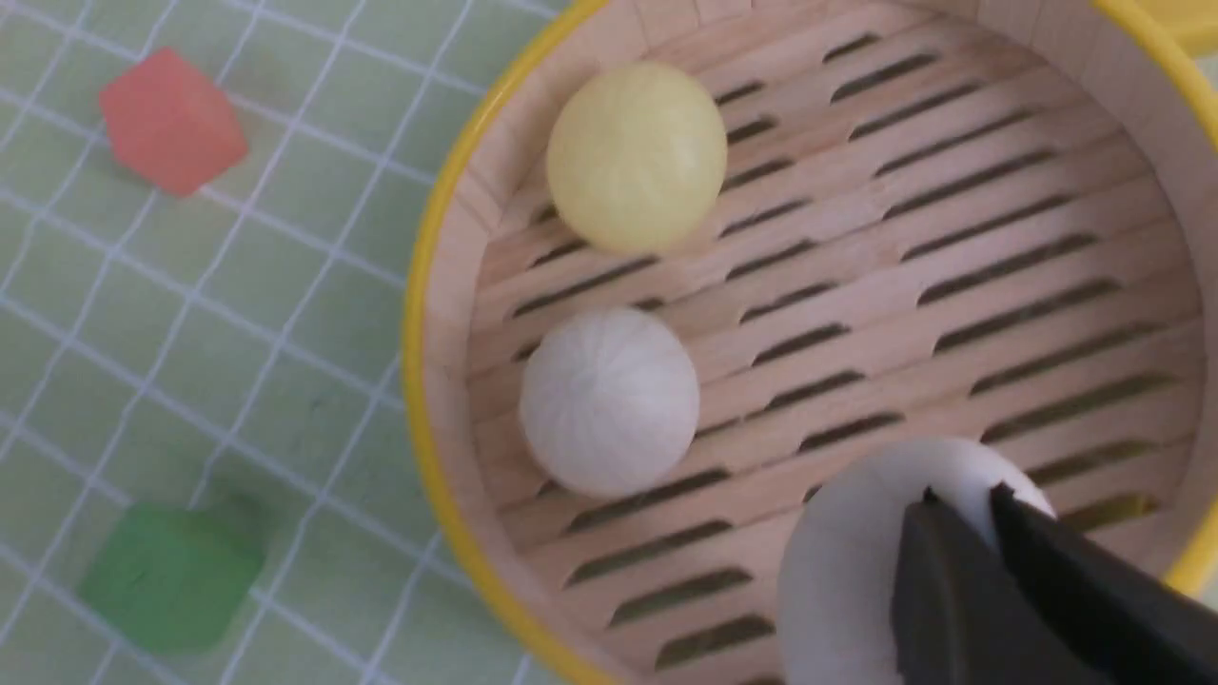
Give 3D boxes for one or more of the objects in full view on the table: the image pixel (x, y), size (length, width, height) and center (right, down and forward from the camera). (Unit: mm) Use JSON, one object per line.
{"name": "green block", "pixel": [171, 580], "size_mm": [42, 34, 52], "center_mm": [-155, 87, 324]}

